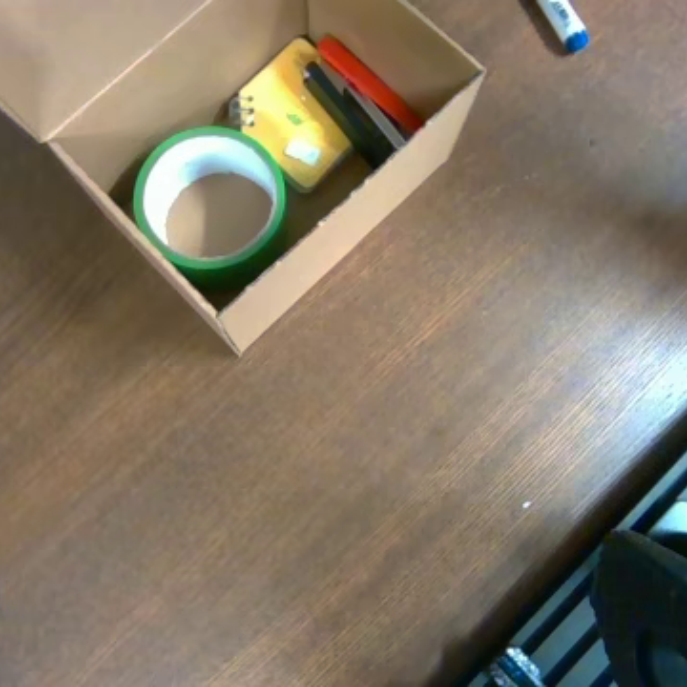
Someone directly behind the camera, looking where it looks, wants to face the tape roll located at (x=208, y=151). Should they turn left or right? left
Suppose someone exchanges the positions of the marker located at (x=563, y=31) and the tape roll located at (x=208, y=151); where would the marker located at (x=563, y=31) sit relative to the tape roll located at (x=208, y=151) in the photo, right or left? left
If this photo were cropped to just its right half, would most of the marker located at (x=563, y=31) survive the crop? yes
